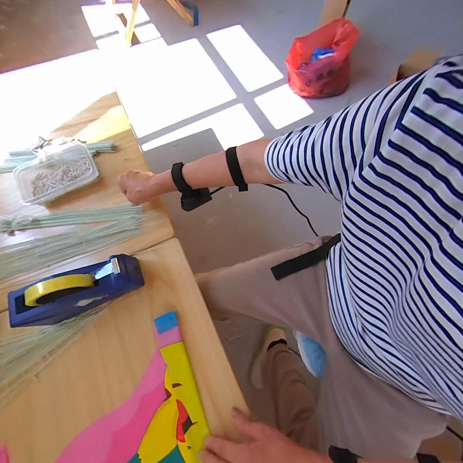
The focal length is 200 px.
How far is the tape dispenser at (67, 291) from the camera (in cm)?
39.7
